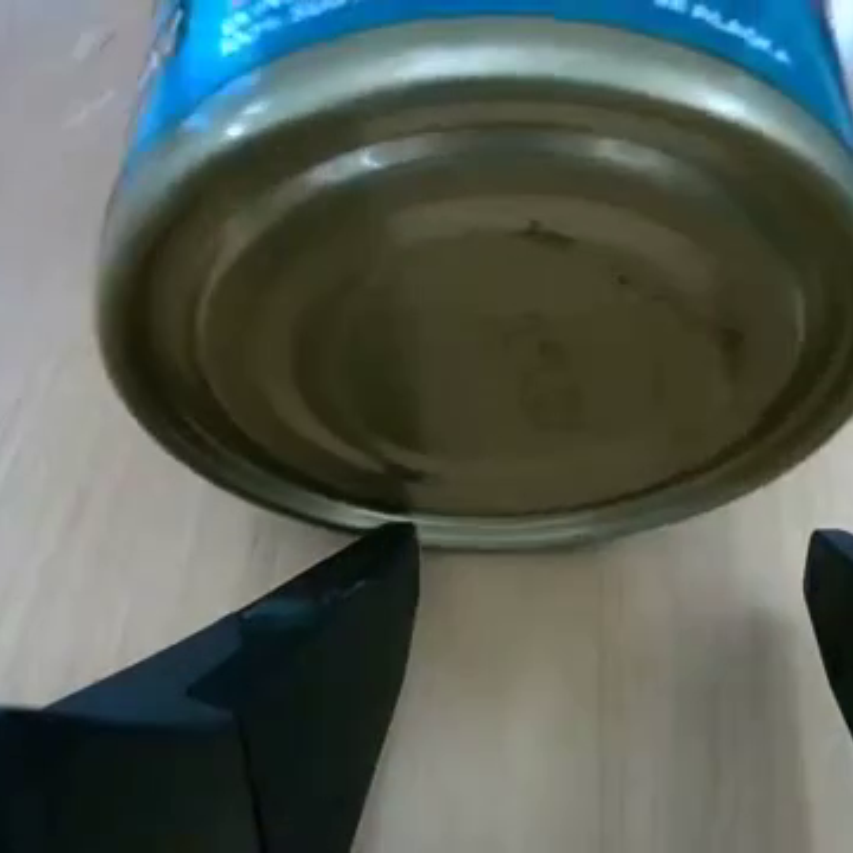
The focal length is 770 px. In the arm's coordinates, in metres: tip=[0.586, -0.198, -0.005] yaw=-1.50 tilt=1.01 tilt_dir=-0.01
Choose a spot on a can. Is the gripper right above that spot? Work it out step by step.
Can: at (555, 268)
Going straight down, the gripper lands at: (594, 568)
Gap right in the picture ≈ -0.014 m
Gap up in the picture ≈ 0.003 m
Picture right, in the arm's axes = (cos(yaw), sin(yaw)) = (cos(-1.50), sin(-1.50)) = (0.071, -0.997)
Picture up, in the arm's axes = (-sin(yaw), cos(yaw)) = (0.997, 0.071)
Move = gap right * picture right + gap up * picture up = -0.014 * (0.071, -0.997) + 0.003 * (0.997, 0.071) = (0.002, 0.014) m
New position = tip + move = (0.586, -0.198) + (0.002, 0.014) = (0.588, -0.184) m
Length of the move = sqrt(0.002^2 + 0.014^2) = 0.014 m
Lined up (within 0.02 m)? 0.014 < 0.02, so yes
